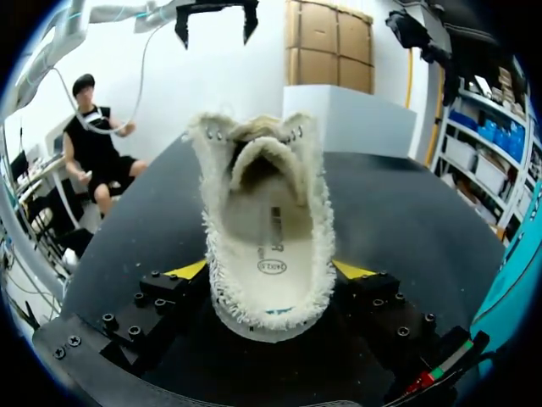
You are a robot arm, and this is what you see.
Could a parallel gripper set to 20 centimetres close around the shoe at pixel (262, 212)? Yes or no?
yes
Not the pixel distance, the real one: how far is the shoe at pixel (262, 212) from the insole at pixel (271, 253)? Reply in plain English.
As the crow flies, the shoe at pixel (262, 212) to the insole at pixel (271, 253) is 3.6 centimetres.
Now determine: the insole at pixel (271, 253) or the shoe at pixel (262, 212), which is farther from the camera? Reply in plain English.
In this photo, of the insole at pixel (271, 253) and the shoe at pixel (262, 212), the more distant one is the shoe.
